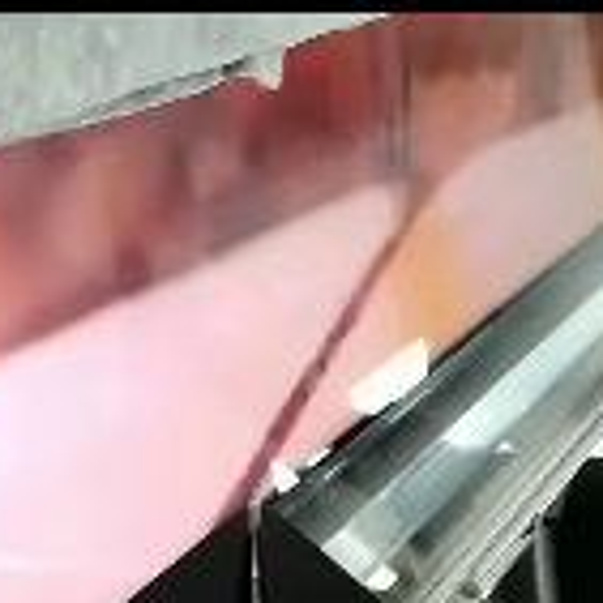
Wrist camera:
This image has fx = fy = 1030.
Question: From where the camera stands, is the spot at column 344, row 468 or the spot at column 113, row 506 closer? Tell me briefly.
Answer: The spot at column 113, row 506 is closer.

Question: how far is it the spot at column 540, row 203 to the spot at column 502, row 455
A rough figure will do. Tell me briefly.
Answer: roughly 17 centimetres

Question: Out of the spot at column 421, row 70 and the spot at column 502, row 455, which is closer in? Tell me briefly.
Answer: The spot at column 421, row 70, by the look of it.

